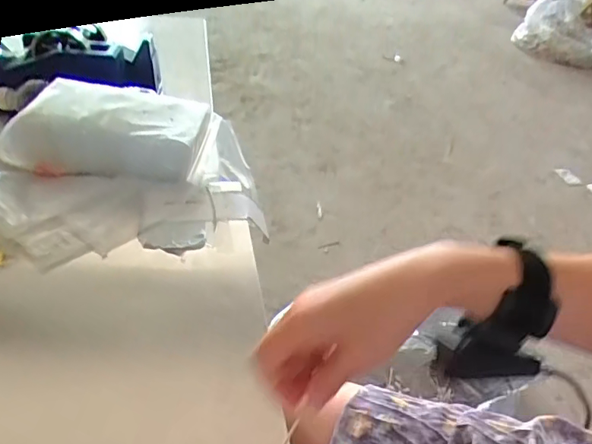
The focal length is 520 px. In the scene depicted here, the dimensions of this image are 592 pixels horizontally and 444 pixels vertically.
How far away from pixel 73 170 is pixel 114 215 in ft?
0.34

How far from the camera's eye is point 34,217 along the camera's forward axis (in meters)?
0.58

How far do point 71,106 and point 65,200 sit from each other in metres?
0.13

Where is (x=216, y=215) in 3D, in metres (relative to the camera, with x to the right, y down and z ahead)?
(-0.096, -0.008, 0.635)

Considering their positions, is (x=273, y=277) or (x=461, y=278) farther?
(x=273, y=277)

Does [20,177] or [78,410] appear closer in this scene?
[20,177]

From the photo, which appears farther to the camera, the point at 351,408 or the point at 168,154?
the point at 168,154

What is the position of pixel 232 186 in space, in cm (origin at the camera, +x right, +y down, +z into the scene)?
(-8.4, -4.7, 69.5)

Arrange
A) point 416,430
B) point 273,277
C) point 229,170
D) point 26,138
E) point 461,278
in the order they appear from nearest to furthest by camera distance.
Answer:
1. point 461,278
2. point 416,430
3. point 26,138
4. point 229,170
5. point 273,277

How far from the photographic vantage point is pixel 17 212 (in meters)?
0.57

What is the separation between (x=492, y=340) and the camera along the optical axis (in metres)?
0.33

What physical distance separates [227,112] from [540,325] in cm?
179.2

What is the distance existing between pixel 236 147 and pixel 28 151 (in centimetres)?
26.4

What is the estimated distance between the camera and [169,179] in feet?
2.22

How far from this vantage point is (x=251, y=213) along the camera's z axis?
66.6 centimetres

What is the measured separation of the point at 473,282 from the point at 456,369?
0.07 meters

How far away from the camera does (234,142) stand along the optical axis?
2.490 feet

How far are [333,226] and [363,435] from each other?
1.09 metres

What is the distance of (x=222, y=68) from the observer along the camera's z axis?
2.12 meters

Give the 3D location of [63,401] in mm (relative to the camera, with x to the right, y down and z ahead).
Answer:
(-331, 257, 754)

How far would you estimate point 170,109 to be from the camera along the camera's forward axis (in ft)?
2.31

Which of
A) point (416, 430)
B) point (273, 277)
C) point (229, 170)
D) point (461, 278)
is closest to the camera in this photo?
point (461, 278)

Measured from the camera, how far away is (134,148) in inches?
25.87
